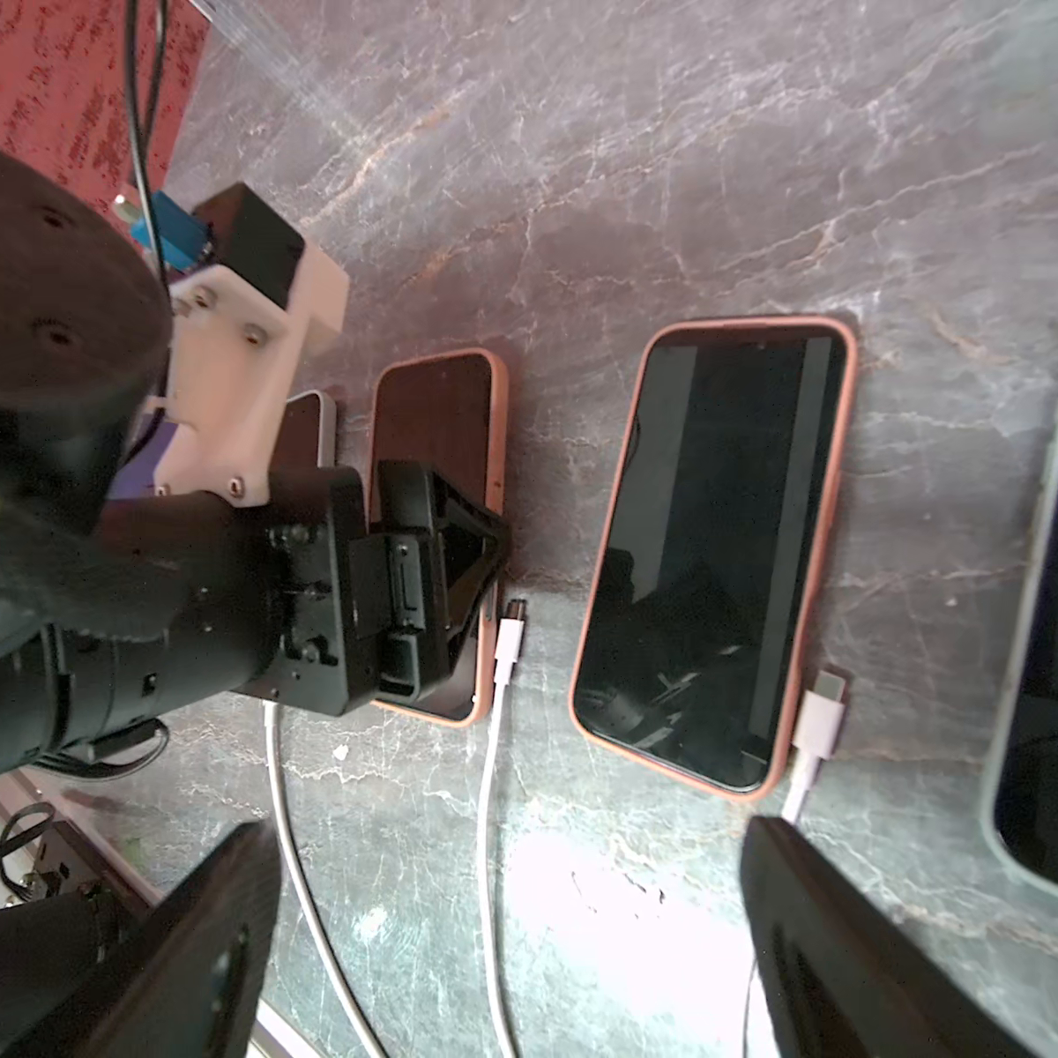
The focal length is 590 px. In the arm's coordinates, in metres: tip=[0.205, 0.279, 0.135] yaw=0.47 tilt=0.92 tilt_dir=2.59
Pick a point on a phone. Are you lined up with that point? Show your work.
Phone: at (685, 677)
Spot straight below the gripper: (715, 785)
Offset right in the picture ≈ -0.007 m
Offset up in the picture ≈ 0.031 m
Picture right, in the arm's axes = (cos(yaw), sin(yaw)) = (cos(0.47), sin(0.47)) = (0.892, 0.453)
Picture up, in the arm's axes = (-sin(yaw), cos(yaw)) = (-0.453, 0.892)
Move = offset right × picture right + offset up × picture up = -0.007 × (0.892, 0.453) + 0.031 × (-0.453, 0.892) = (-0.020, 0.024) m
New position = tip + move = (0.205, 0.279) + (-0.020, 0.024) = (0.185, 0.303) m
Length of the move = √((-0.020)² + 0.024²) = 0.031 m
Lined up (within 0.02 m)? 0.031 ≥ 0.02, so no
